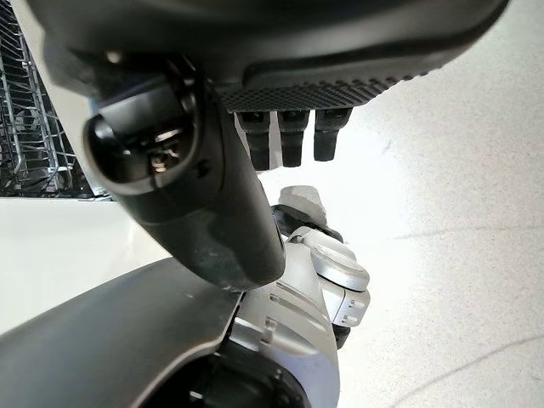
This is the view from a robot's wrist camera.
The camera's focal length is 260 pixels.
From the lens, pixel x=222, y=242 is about 6.8 cm away.
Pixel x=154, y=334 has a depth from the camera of 8.0 cm.
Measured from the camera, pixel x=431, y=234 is 57.0 cm away.
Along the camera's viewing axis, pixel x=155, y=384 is 6.7 cm out.
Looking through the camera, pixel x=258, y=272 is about 8.7 cm away.
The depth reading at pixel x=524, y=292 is 54.1 cm.
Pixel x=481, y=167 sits 54.4 cm from the camera.
